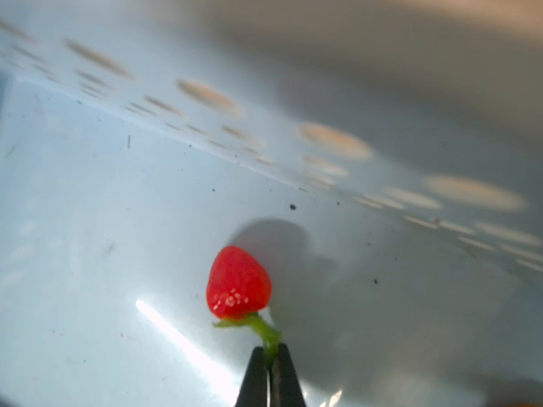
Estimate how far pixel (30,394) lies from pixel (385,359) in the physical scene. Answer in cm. roughly 15.0 centimetres
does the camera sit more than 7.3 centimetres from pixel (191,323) yep
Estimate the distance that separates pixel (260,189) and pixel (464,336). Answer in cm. roughly 8.4 centimetres
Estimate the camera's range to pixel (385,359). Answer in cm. roughly 9.5 centimetres
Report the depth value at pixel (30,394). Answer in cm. roughly 11.2 centimetres
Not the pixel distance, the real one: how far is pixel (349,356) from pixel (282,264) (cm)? roughly 3.9 centimetres
